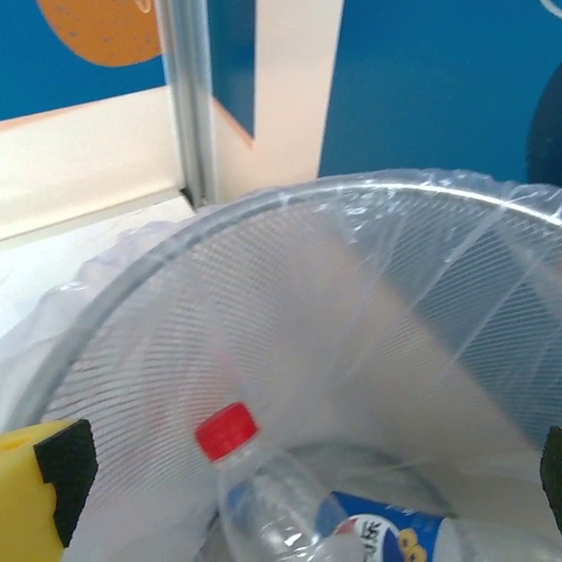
The fingertips would come level with the crinkled plastic bag @ (479, 306) after a forward move of 0.140 m.
The remaining forward travel before the fingers are even with the red-capped bottle @ (226, 432) is 0.108 m.
Relative to the gripper, the crinkled plastic bag @ (479, 306) is on the right.
